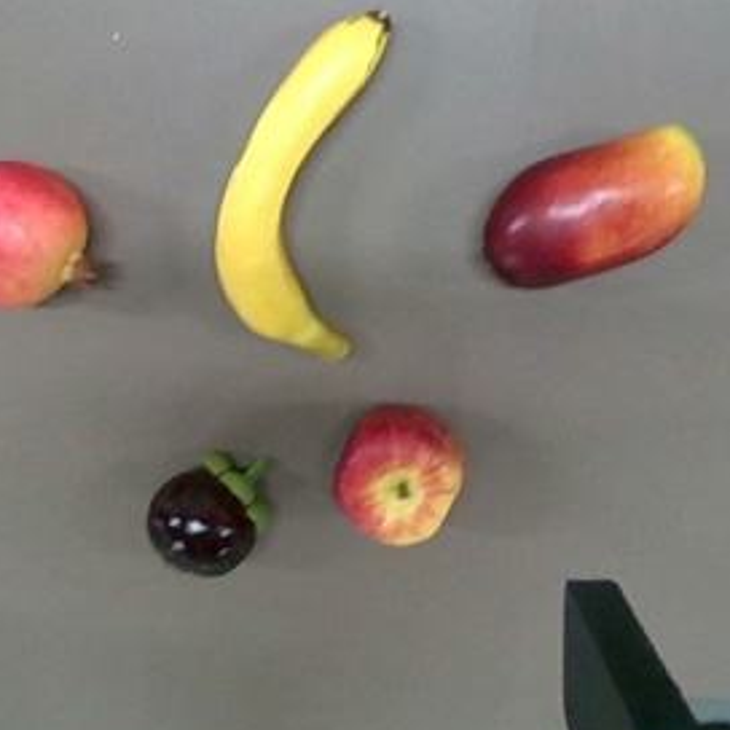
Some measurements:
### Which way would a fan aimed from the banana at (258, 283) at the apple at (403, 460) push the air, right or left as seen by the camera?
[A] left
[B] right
B

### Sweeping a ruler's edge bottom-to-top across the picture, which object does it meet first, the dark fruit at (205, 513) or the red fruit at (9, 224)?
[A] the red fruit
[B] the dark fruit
B

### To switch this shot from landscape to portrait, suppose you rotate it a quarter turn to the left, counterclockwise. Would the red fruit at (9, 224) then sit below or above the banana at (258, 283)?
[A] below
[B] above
A

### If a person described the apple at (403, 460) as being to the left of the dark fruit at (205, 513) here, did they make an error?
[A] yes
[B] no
A

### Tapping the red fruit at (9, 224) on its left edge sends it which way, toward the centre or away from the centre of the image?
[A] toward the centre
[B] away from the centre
A

